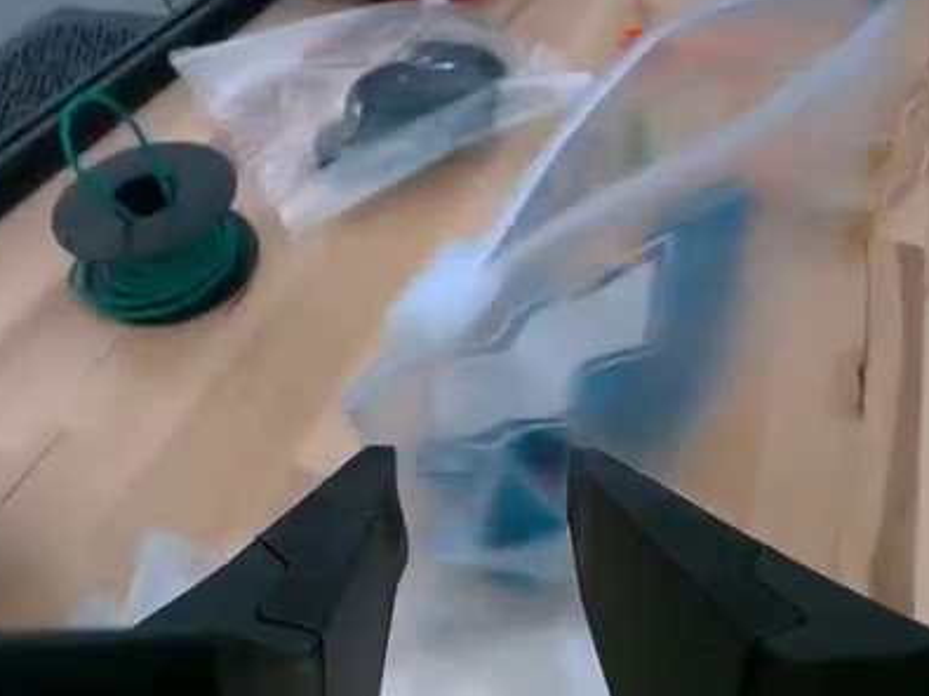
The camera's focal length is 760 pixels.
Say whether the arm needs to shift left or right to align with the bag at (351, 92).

Left, as far as I can tell.

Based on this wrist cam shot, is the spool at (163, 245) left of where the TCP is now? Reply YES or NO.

YES

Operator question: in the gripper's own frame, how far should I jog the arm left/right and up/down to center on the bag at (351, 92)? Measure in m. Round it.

It's 0.04 m to the left and 0.05 m up in the gripper's frame.

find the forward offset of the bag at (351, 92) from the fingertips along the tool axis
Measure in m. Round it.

About 0.27 m along the axis.

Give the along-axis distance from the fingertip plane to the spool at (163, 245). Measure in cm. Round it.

Roughly 16 cm.

